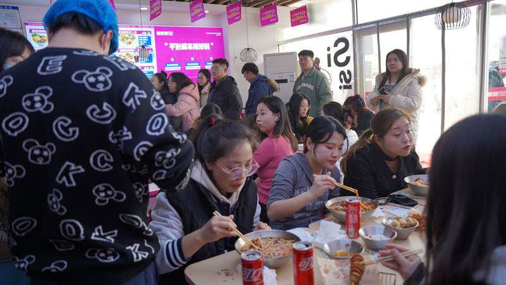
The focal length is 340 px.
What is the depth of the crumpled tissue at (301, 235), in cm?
167.7
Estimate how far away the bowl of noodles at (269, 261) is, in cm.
149.2
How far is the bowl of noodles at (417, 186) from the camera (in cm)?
235.7
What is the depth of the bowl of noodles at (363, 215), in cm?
194.4
